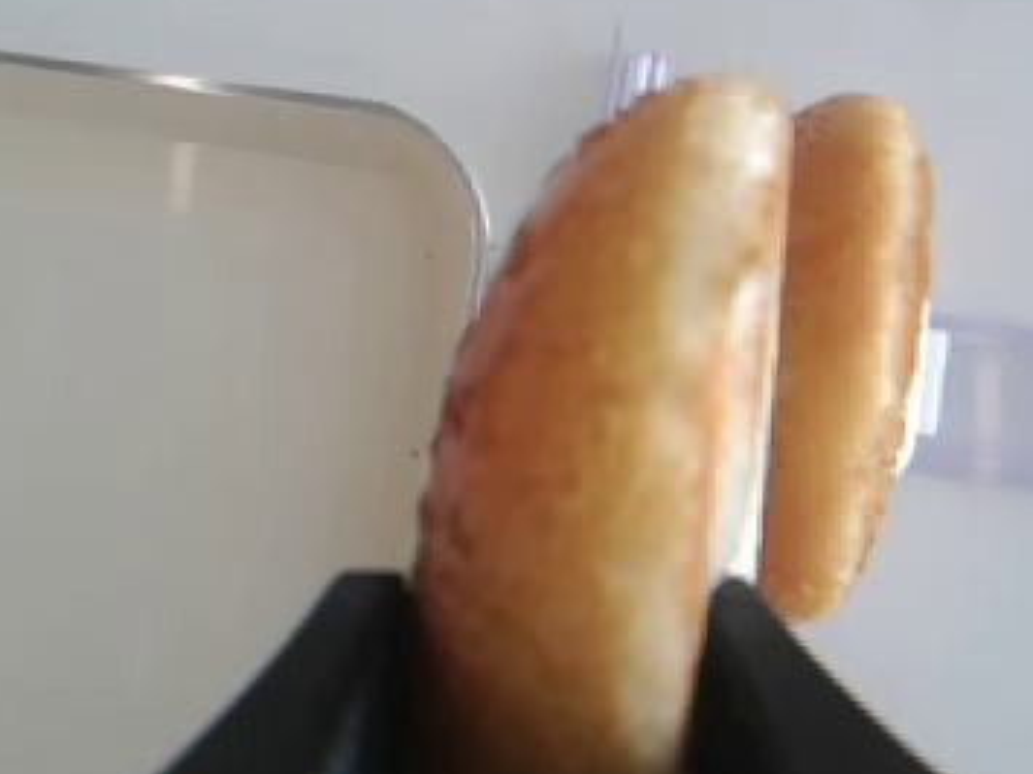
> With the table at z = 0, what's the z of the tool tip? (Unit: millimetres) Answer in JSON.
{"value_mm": 181}
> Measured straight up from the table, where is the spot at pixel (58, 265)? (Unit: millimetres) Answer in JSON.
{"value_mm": 0}
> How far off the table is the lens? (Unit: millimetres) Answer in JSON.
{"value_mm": 302}
